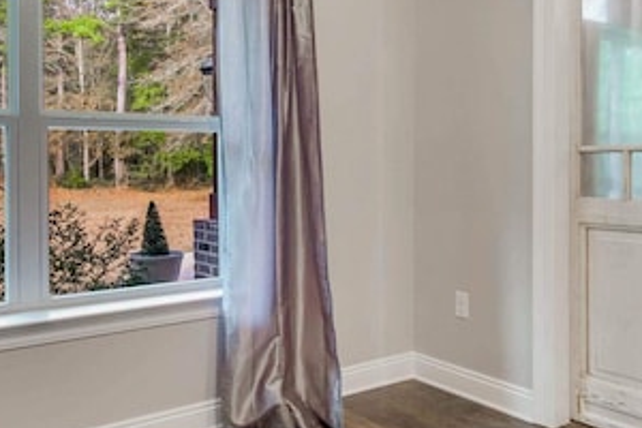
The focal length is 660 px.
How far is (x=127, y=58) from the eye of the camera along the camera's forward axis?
2.62 metres

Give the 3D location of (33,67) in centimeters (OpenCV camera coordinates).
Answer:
(-105, -53, 234)

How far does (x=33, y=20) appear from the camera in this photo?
2.33 metres

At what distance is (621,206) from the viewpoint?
269 cm

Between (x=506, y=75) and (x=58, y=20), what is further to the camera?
(x=506, y=75)

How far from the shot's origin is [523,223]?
287 cm

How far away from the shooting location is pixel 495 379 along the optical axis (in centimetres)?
303

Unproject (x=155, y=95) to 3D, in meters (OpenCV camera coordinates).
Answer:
(-0.69, -0.49, 2.68)

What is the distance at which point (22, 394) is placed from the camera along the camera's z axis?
7.51 feet

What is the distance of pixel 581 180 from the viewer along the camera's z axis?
2824 millimetres

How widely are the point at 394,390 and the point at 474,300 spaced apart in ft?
1.93

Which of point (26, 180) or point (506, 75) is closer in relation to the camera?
point (26, 180)

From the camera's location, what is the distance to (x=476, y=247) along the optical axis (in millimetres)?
3088

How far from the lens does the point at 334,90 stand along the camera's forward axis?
9.95ft

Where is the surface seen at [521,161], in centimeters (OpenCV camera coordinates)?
(86, -23, 285)

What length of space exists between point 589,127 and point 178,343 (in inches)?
75.5

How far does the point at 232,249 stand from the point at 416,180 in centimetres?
116

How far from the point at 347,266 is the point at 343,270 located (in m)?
0.03

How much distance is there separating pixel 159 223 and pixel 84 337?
0.57 meters

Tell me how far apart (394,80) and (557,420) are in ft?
5.62

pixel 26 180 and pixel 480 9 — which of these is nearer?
pixel 26 180
